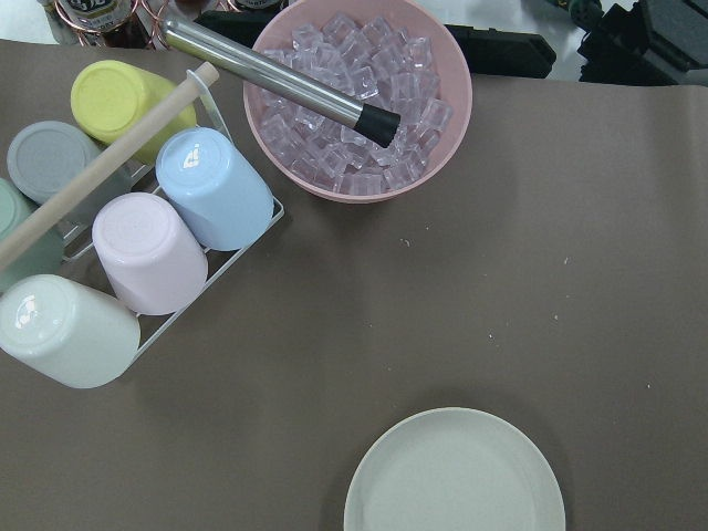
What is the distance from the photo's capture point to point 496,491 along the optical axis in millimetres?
481

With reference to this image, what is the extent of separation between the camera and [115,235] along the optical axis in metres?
0.34

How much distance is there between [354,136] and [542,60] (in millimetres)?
231

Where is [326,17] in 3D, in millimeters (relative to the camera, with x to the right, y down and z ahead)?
(-26, -235, 481)

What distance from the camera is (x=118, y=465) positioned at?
46.7 cm

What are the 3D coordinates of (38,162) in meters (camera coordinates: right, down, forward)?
(-0.216, -0.073, 0.350)

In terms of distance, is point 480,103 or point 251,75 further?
point 480,103

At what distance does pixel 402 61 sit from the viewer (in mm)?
487

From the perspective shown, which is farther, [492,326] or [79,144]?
[492,326]

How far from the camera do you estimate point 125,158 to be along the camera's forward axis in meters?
0.35

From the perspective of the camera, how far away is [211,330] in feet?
1.62

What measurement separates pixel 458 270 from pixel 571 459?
0.21m

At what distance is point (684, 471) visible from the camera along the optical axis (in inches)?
19.68

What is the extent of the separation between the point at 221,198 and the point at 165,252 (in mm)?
54

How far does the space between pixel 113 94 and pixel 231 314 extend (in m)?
0.22

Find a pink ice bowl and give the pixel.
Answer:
(361,95)

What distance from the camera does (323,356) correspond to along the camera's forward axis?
0.50m

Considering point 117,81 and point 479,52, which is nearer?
point 117,81
